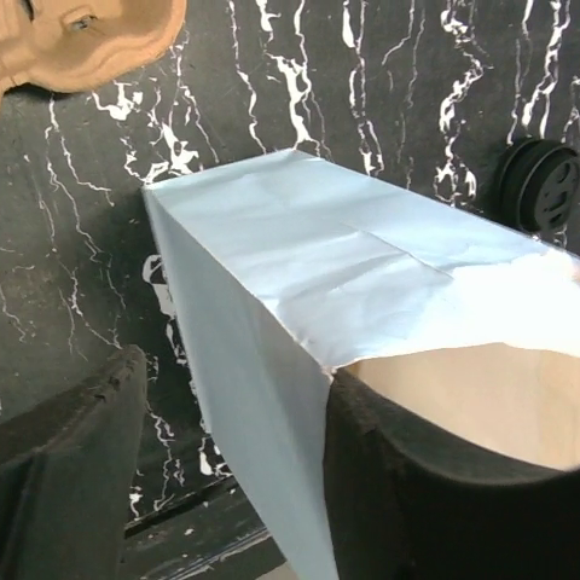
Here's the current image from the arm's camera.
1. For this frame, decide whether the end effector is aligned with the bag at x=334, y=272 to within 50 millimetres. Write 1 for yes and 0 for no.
1
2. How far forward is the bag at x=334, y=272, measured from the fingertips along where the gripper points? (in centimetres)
I'd say 2.8 centimetres.
